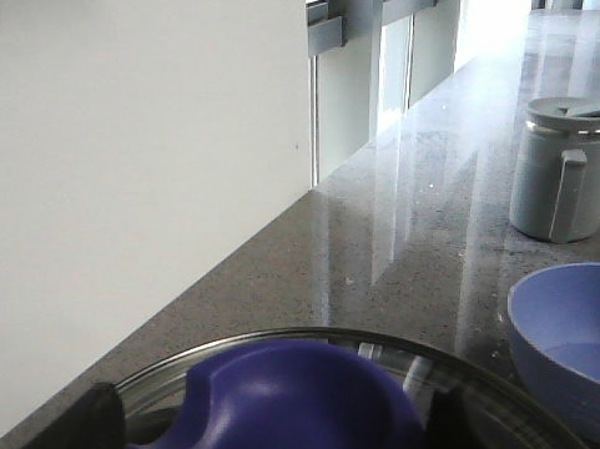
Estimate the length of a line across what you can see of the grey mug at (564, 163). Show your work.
Real size ~ 14.2 cm
Endpoints: (550, 241), (577, 98)
Size in pixels = sqrt((577 - 550)**2 + (241 - 98)**2) = 146 px
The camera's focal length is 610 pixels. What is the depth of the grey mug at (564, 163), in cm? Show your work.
Distance from the camera = focal length * real size / size in pixels = 610 * 14.2 / 146 = 59.3 cm
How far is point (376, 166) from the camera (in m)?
0.805
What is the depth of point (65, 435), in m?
0.087
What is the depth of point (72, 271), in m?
0.420
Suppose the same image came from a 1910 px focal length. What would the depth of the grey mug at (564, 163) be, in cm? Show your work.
Distance from the camera = focal length * real size / size in pixels = 1910 * 14.2 / 146 = 185.8 cm
